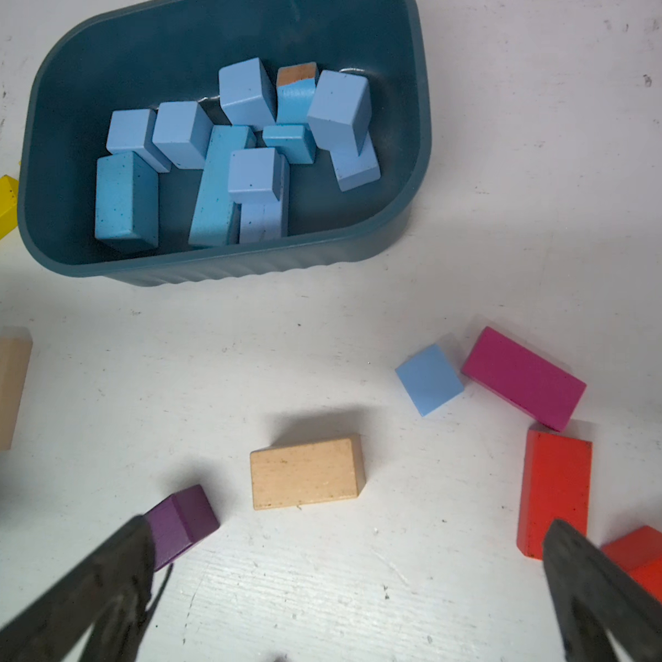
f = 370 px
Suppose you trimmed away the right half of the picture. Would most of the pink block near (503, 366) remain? no
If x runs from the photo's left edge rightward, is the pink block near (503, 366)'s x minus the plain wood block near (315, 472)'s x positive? yes
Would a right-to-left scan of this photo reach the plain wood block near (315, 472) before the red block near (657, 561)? no
